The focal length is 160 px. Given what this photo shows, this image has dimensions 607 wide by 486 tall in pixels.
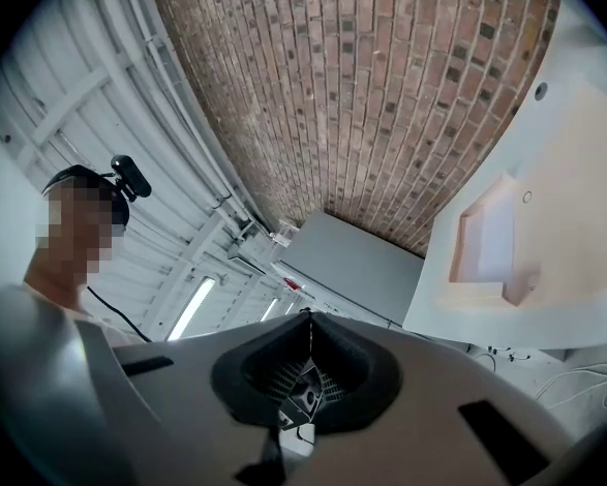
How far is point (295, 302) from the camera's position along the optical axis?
4.58m

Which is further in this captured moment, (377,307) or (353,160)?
(377,307)

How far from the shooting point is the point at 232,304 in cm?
362.8

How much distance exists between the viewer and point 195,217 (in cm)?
185.6

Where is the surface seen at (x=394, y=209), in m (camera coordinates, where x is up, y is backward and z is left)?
(0.203, -0.842, -0.547)

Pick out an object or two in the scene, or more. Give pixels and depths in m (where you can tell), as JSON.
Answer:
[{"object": "folder", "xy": [581, 196]}, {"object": "sheet", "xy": [493, 238]}, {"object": "grey panel", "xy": [364, 263], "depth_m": 0.996}]

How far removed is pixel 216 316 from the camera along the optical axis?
3303 millimetres

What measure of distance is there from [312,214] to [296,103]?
2.519 ft

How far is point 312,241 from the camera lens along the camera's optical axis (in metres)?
1.11

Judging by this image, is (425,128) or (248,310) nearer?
(425,128)

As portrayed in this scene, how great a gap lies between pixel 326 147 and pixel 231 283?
10.994ft

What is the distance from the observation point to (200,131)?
110.9 cm

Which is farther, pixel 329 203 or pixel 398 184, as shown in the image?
pixel 329 203

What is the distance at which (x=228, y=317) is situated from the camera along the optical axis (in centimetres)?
354.5

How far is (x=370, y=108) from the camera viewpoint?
1.509ft

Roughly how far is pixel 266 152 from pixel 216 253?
2.05m

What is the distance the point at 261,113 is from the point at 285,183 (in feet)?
1.98

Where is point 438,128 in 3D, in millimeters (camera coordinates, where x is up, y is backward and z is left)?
(412, -365, -481)
